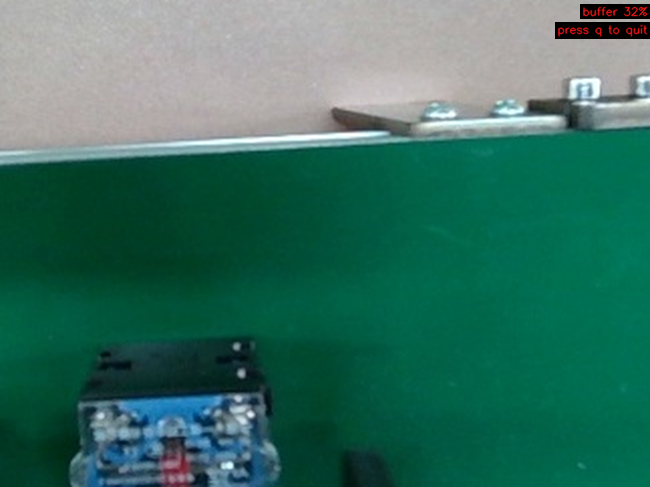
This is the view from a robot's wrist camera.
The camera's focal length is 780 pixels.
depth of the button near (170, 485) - 4.9in.
